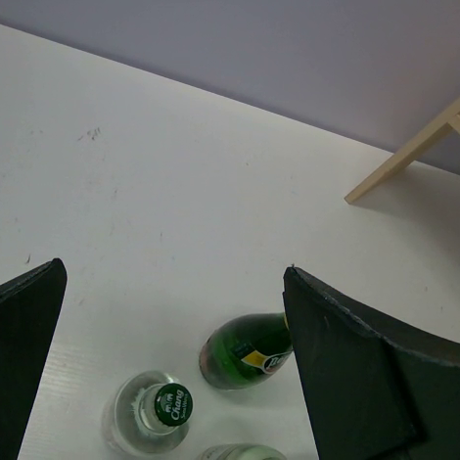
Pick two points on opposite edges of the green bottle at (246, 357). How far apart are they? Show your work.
True size ≈ 6.4 cm
Edge pixels: (236, 318), (253, 384)
Size in the image = √((253 - 236)² + (384 - 318)²) = 68 px
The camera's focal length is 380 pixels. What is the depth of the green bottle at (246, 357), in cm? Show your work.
Distance = focal length × true size / size in the image = 380 × 6.4 / 68 = 35.8 cm
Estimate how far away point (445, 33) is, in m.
0.56
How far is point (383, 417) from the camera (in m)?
0.07
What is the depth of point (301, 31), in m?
0.58
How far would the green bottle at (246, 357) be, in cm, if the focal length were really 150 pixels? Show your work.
Distance = focal length × true size / size in the image = 150 × 6.4 / 68 = 14.1 cm
